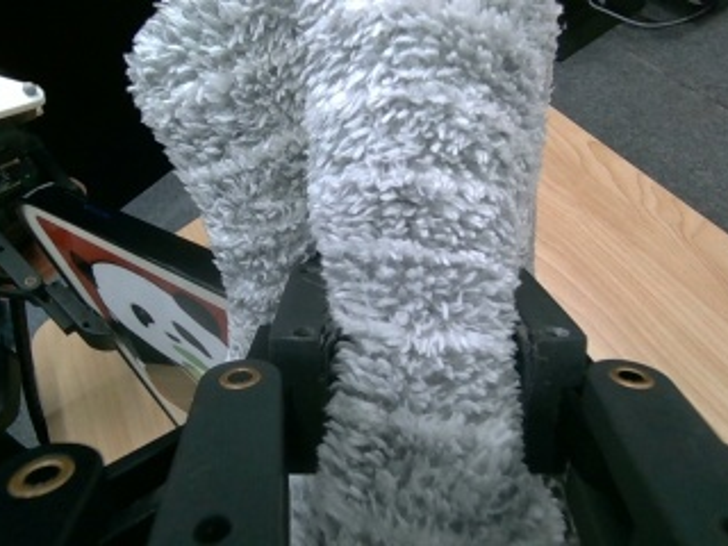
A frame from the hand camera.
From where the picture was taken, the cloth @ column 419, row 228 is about 8 cm away.
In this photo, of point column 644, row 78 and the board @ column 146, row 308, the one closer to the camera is the board @ column 146, row 308.
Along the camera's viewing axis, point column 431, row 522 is 8 cm out.
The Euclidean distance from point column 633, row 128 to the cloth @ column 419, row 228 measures 135 cm.
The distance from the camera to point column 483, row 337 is 8 cm.
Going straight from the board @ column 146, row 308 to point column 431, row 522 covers 16 cm.
